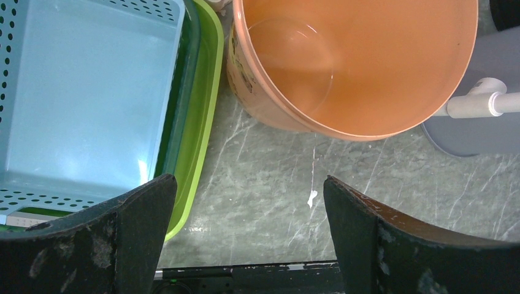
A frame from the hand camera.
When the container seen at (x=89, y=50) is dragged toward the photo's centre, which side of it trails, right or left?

Left

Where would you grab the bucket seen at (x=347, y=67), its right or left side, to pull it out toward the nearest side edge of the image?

Right

